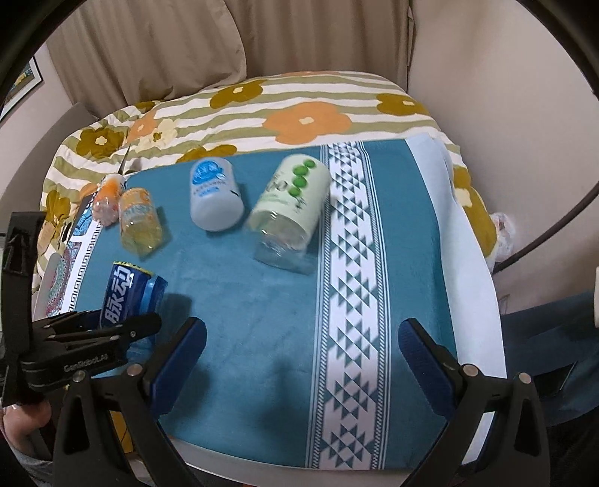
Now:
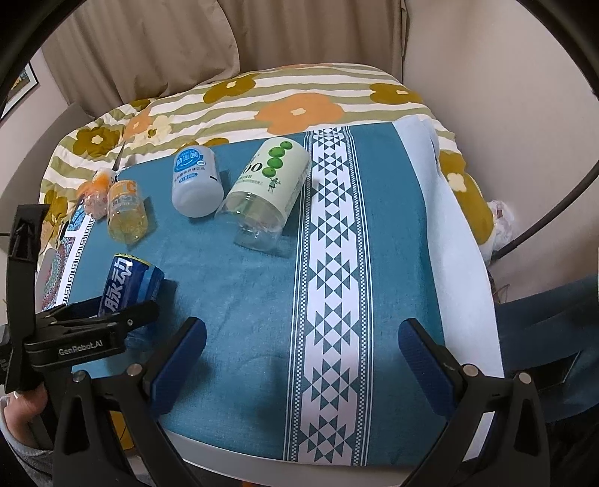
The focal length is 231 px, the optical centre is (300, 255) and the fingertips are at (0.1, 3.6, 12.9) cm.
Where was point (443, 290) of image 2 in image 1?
[456, 309]
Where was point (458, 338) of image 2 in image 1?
[468, 353]
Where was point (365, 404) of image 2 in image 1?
[383, 413]
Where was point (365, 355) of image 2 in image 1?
[383, 368]
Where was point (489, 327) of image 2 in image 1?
[496, 342]
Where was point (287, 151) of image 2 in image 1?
[311, 170]
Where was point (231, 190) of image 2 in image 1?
[256, 208]
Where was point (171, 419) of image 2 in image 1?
[185, 429]
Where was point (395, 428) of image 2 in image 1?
[410, 434]
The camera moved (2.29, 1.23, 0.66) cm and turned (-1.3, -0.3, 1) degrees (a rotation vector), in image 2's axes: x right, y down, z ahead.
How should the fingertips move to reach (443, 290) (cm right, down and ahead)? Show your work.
In image 1: (456, 309)
Lens distortion: too large to triangulate
Estimated depth: about 15.1 cm
Right of the camera: about 10.9 cm
Down from the camera: about 2.6 cm
Offset = (right, down, depth) - fingertips = (10.9, 2.6, 15.1) - (0.1, 3.6, 12.9) = (10.8, -1.0, 2.2) cm
Would closing now pinch that exact spot? no
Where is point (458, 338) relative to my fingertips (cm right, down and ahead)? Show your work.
In image 1: (468, 353)
Lens distortion: too large to triangulate
Estimated depth: about 12.8 cm
Right of the camera: about 11.2 cm
Down from the camera: about 5.9 cm
Offset = (right, down, depth) - fingertips = (11.2, 5.9, 12.8) - (0.1, 3.6, 12.9) = (11.1, 2.3, -0.1) cm
Would closing now pinch that exact spot? no
